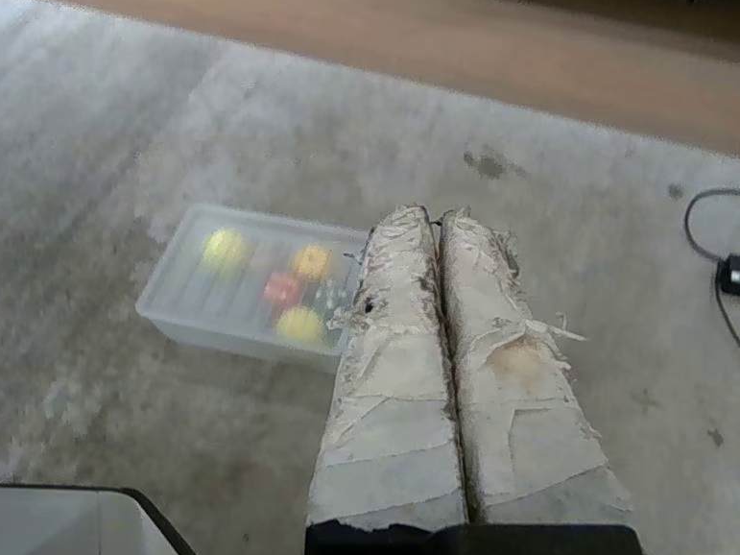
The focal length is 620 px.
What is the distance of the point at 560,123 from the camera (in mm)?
1012

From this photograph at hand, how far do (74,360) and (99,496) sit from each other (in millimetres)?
396

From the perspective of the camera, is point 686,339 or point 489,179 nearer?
point 686,339

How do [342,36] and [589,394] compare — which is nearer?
[589,394]

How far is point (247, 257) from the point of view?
0.822m

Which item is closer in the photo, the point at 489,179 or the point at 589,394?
the point at 589,394

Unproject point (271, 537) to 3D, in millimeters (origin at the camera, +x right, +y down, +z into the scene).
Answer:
(-107, 284, 681)

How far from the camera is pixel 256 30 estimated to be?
122.3cm

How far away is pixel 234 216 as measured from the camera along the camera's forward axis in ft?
2.774

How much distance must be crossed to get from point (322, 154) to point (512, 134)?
30.9 centimetres

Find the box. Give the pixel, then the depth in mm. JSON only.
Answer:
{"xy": [187, 324], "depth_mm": 754}

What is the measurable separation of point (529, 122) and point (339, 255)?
0.429 meters

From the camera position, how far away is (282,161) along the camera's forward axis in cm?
99.2

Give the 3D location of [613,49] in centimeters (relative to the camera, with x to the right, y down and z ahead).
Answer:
(45.1, -42.1, 112.4)

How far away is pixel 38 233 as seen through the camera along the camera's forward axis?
0.936 metres

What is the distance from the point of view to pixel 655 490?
683mm

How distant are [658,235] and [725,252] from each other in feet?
0.298

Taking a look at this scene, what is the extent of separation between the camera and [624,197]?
91.5 cm
